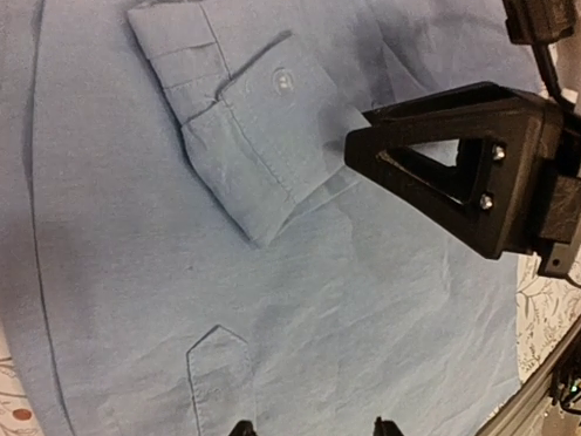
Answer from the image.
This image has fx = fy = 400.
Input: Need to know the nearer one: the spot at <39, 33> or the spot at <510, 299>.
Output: the spot at <39, 33>
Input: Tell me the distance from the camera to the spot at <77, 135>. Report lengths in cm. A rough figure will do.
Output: 14 cm
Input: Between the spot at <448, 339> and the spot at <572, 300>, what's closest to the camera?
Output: the spot at <448, 339>
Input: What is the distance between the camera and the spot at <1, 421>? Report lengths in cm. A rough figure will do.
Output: 12 cm
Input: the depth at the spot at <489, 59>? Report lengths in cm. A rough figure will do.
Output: 28 cm
